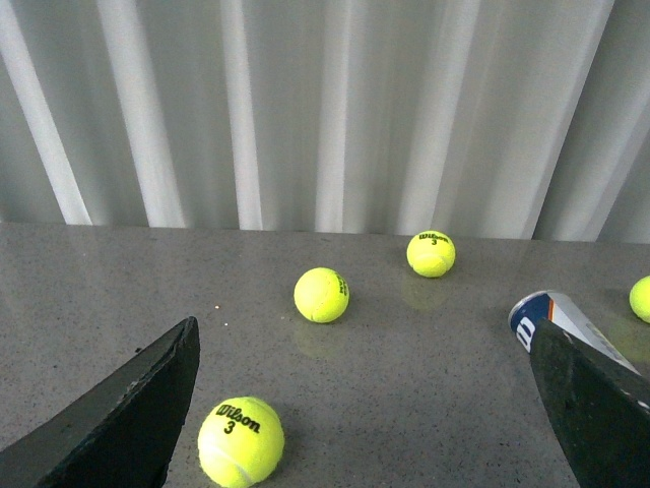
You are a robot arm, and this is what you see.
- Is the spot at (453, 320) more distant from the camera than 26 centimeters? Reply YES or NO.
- YES
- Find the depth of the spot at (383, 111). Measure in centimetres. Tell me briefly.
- I'd say 61.6 centimeters.
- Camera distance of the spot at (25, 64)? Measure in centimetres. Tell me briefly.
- I'd say 53.9 centimeters.
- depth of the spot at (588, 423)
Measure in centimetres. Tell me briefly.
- Around 8.1 centimeters.
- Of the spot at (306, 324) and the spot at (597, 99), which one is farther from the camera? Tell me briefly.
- My answer is the spot at (597, 99).
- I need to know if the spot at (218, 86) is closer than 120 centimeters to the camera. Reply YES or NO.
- YES
